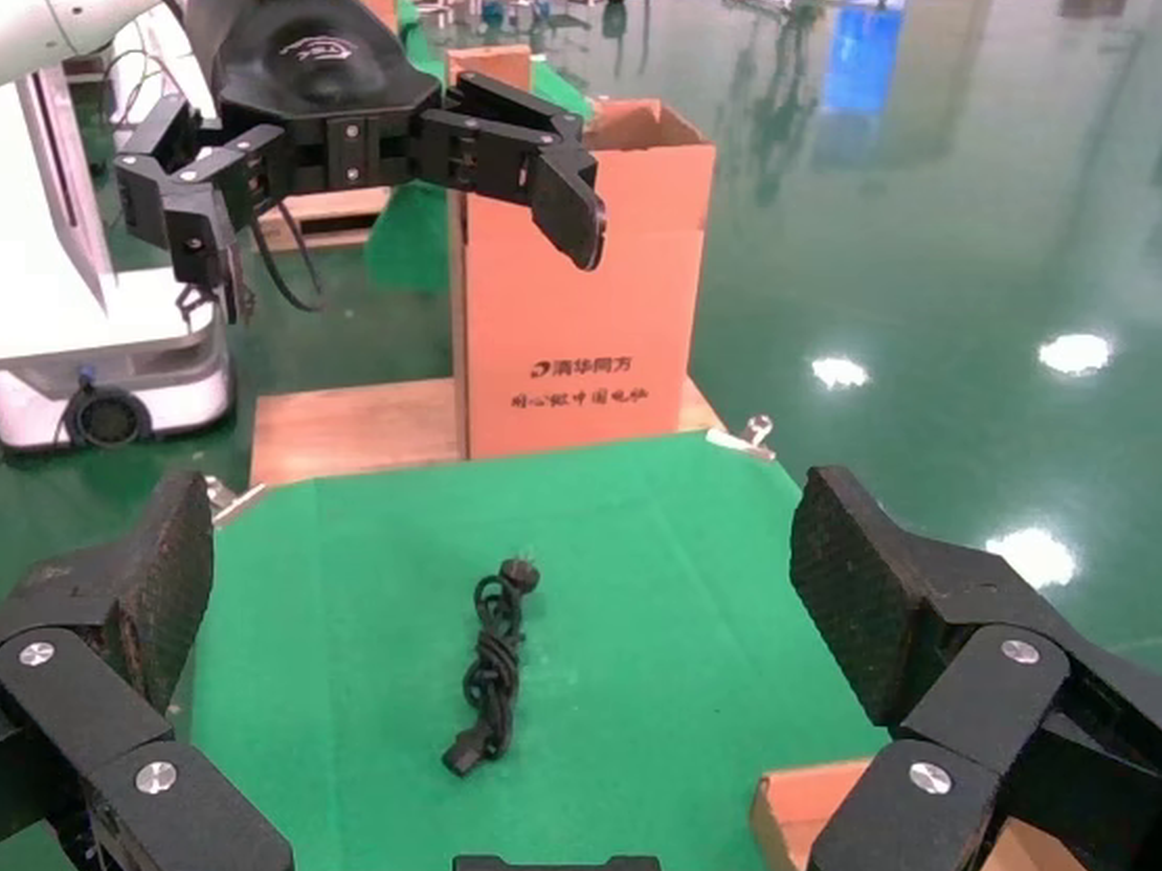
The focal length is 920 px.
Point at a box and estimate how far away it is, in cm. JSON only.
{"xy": [570, 336], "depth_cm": 151.2}
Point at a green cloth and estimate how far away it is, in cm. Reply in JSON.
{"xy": [687, 694], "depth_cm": 69.6}
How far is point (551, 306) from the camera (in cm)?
148.0
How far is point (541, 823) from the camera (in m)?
0.61
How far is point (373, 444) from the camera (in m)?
1.99
